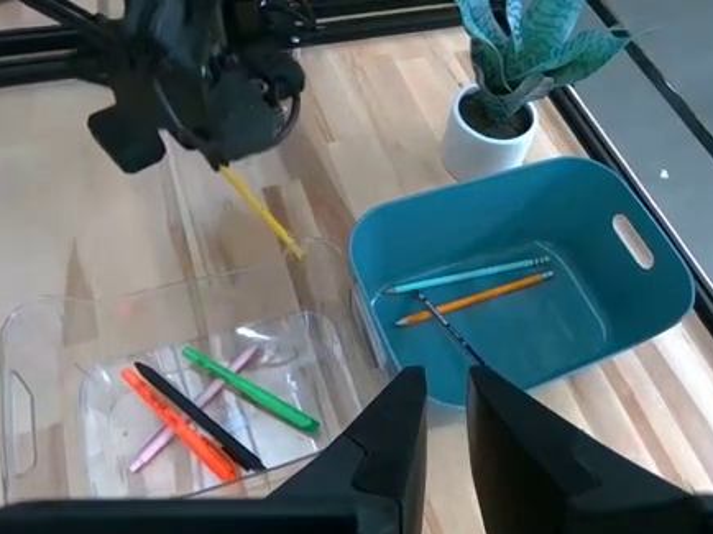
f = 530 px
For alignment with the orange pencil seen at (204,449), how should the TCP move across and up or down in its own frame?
179 mm to the left and 221 mm down

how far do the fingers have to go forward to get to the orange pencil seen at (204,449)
About 278 mm

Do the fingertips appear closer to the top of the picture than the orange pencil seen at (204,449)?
Yes

